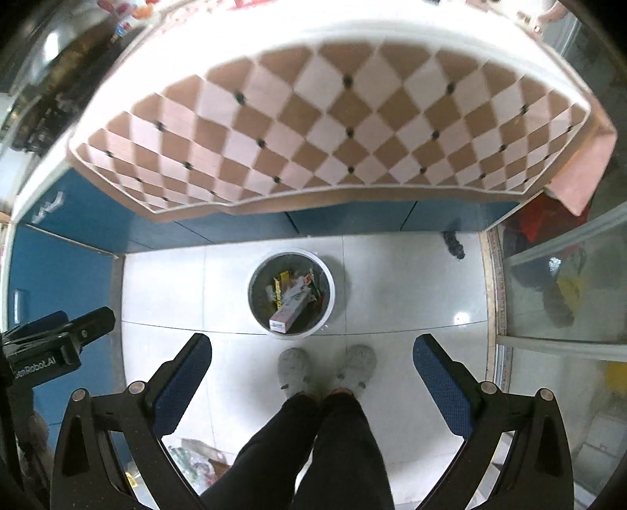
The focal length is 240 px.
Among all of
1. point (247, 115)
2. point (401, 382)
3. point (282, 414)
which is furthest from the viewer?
point (401, 382)

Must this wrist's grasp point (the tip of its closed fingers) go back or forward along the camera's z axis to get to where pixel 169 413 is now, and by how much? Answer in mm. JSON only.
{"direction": "back", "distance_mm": 61}

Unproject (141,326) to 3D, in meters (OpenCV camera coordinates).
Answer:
(-0.864, 0.304, 0.978)

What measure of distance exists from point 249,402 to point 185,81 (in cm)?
101.2

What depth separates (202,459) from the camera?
78.1 cm

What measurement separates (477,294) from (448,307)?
142mm

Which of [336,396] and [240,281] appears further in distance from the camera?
[240,281]

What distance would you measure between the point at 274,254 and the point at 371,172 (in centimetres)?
38.7

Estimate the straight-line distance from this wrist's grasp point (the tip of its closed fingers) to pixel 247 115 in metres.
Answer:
0.254

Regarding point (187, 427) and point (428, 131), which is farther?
point (187, 427)

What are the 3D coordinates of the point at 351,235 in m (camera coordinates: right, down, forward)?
(0.148, -0.115, 0.900)

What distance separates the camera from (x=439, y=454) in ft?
2.259

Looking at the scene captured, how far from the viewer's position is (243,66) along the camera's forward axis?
17.4cm

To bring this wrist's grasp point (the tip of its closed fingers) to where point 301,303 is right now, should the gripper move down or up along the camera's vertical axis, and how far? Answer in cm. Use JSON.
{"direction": "down", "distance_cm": 7.2}

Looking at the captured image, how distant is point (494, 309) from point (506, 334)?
120 mm

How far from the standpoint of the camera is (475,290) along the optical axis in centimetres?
79.8

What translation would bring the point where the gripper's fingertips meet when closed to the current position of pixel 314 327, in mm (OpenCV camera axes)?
(4, 119, 480)

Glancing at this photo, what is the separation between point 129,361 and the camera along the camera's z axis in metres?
0.958

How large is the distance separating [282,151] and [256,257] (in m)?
0.675

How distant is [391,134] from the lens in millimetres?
271

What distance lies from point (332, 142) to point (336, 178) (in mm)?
84

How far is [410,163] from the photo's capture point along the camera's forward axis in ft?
1.065

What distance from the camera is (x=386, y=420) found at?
759 millimetres

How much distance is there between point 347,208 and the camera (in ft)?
1.995

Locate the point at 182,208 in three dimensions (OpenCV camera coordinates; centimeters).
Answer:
(-27.1, -12.1, 44.2)

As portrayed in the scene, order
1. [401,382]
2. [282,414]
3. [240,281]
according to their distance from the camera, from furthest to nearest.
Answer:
[240,281] > [401,382] > [282,414]

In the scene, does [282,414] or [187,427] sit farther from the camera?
[187,427]
